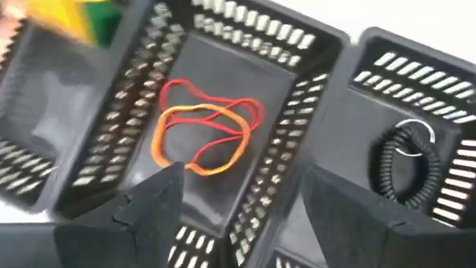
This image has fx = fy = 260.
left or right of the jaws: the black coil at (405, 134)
right
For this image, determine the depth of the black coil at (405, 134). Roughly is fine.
17 cm
